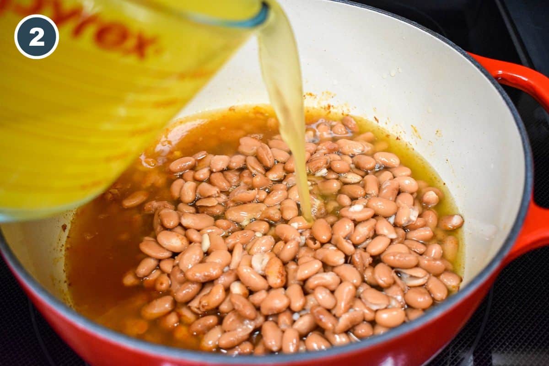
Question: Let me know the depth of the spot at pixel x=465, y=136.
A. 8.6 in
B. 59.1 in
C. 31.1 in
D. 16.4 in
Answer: D

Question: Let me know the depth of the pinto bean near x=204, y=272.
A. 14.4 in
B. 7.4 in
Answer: A

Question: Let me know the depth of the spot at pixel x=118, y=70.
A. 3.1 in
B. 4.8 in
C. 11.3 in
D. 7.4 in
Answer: C

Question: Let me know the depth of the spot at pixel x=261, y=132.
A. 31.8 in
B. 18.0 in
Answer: B

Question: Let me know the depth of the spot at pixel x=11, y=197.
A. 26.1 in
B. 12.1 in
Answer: B

